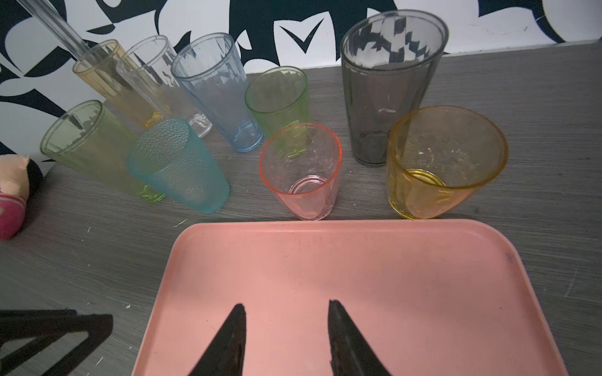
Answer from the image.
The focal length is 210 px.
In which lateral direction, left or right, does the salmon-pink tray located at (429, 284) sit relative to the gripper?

right

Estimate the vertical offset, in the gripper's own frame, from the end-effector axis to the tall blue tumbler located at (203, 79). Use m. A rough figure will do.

up 0.09m

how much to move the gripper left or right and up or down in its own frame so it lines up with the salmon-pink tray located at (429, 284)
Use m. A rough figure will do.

right 0.14m and down 0.08m

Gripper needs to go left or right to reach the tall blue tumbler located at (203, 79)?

left

